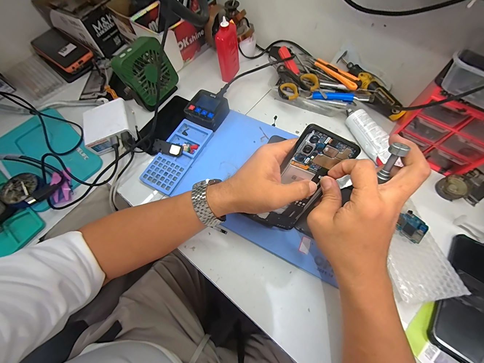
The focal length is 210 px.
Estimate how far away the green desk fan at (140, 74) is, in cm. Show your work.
Edge pixels: (128, 45), (167, 98)
Actual span across the view ≈ 13.2 cm
Span in the image = √((167 - 128)² + (98 - 45)²) = 66 px
Depth = focal length × actual span / span in the image = 210 × 13.2 / 66 = 42.0 cm
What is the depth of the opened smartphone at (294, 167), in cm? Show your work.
Edge pixels: (333, 133), (269, 226)
Actual span across the view ≈ 15.4 cm
Span in the image = √((333 - 269)² + (226 - 133)²) = 113 px
Depth = focal length × actual span / span in the image = 210 × 15.4 / 113 = 28.6 cm
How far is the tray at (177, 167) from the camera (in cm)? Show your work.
Edge pixels: (198, 125), (153, 188)
Actual span across the view ≈ 14.7 cm
Span in the image = √((198 - 153)² + (188 - 125)²) = 77 px
Depth = focal length × actual span / span in the image = 210 × 14.7 / 77 = 40.1 cm
